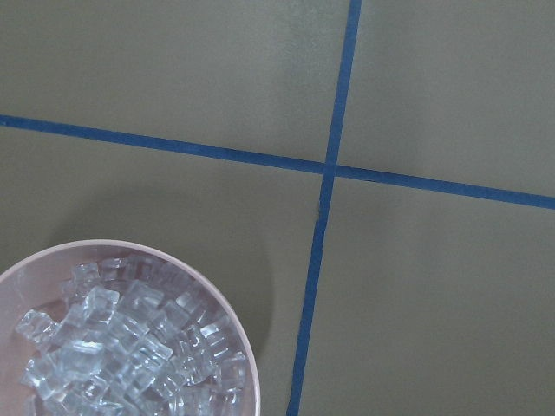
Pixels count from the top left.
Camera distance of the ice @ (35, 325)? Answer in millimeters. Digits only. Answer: 297
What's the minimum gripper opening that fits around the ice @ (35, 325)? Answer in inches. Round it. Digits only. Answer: 1
